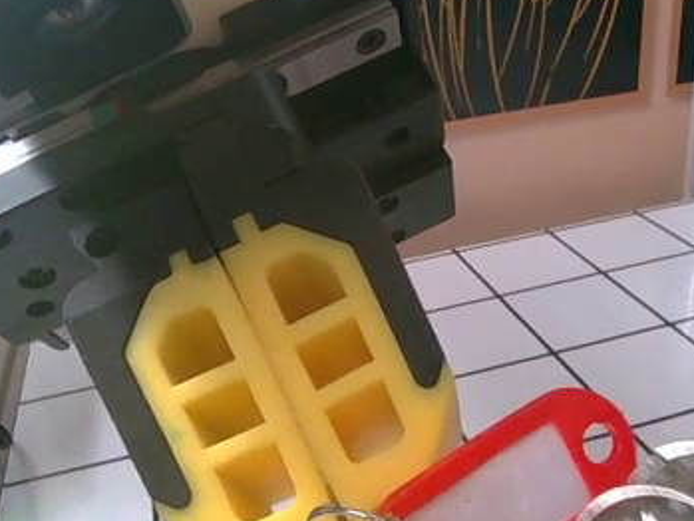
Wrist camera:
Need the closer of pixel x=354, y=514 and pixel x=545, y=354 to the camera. pixel x=354, y=514
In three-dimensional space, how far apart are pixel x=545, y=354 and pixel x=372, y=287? about 19.2 inches
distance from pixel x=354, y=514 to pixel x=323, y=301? about 1.4 inches
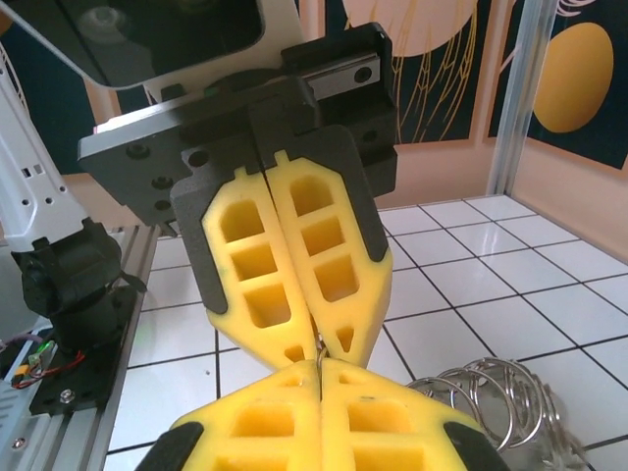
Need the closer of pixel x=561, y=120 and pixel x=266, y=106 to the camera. pixel x=266, y=106
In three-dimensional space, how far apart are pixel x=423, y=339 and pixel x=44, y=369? about 16.7 inches
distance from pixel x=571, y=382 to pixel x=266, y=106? about 17.2 inches
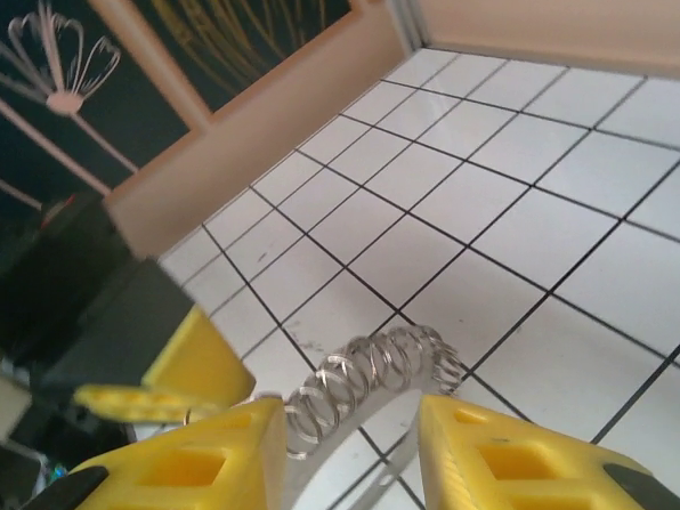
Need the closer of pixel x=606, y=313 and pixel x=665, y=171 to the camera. pixel x=606, y=313
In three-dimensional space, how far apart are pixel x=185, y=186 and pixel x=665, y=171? about 25.9 inches
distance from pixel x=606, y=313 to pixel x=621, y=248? about 2.7 inches
